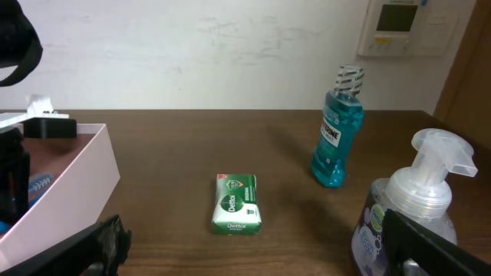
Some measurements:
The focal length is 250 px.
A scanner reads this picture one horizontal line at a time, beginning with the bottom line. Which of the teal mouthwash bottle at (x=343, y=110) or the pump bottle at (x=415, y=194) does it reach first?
The pump bottle.
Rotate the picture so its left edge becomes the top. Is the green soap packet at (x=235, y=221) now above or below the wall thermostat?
Above.
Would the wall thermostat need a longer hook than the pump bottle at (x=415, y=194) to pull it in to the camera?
Yes.
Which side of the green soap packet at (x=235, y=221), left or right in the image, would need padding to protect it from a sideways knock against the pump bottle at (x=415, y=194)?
Right.
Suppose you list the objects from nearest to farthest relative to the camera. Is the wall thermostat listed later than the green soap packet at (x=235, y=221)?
Yes.
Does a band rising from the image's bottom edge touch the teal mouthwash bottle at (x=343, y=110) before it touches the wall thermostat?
Yes.
